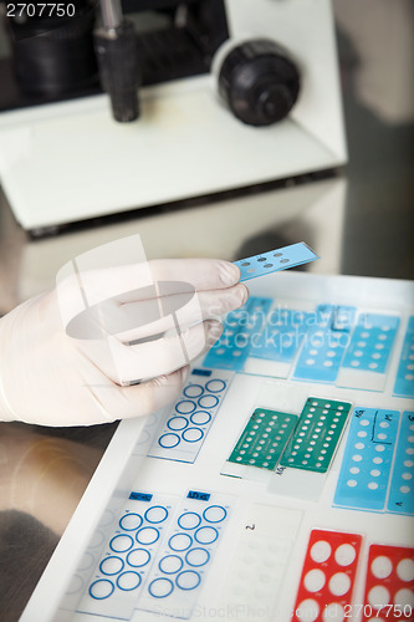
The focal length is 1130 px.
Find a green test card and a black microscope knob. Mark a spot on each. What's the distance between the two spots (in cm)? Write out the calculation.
Green test card: at (316, 434), depth ≈ 57.1 cm
Black microscope knob: at (259, 82), depth ≈ 73.1 cm
Offset in the image plane ≈ 21.2 cm
Depth offset = 73.1 − 57.1 = 16.0 cm
Distance = √(offset in the image plane² + depth offset²) = √(21.2² + 16.0²) = 26.6 cm
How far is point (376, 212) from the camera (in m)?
0.778
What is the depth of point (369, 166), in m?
0.828
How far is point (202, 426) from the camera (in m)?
0.588
